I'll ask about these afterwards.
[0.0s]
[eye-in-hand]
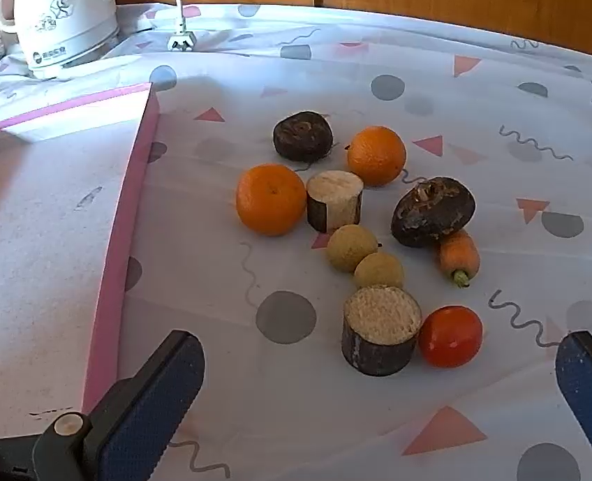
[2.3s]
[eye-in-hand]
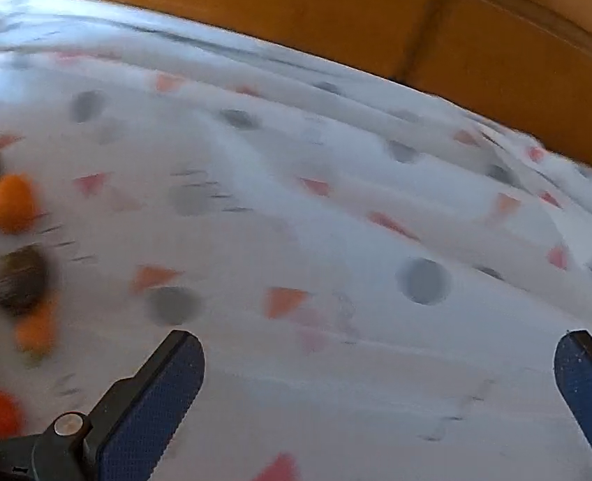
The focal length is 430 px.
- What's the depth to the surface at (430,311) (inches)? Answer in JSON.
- {"answer_in": 10.4}
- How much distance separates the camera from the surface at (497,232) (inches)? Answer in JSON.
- {"answer_in": 13.1}
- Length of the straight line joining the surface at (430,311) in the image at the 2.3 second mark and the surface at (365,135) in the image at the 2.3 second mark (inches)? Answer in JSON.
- {"answer_in": 5.8}
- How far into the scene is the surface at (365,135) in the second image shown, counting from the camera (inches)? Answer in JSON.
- {"answer_in": 13.0}
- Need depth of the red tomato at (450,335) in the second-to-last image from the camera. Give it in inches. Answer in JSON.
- {"answer_in": 6.9}
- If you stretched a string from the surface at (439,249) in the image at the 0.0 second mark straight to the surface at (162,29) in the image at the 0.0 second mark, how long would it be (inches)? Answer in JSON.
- {"answer_in": 19.5}
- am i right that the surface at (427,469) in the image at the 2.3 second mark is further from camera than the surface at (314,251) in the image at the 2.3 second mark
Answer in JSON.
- {"answer": false}
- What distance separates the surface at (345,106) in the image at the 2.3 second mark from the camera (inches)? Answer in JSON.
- {"answer_in": 15.4}
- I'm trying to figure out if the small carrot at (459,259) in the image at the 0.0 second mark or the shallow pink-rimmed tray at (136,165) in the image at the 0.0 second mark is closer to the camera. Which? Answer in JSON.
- {"answer": "small carrot"}
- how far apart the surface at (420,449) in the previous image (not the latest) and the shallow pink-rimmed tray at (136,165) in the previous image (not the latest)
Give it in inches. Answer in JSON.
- {"answer_in": 9.3}
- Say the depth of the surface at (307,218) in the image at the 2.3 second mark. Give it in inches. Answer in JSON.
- {"answer_in": 11.5}
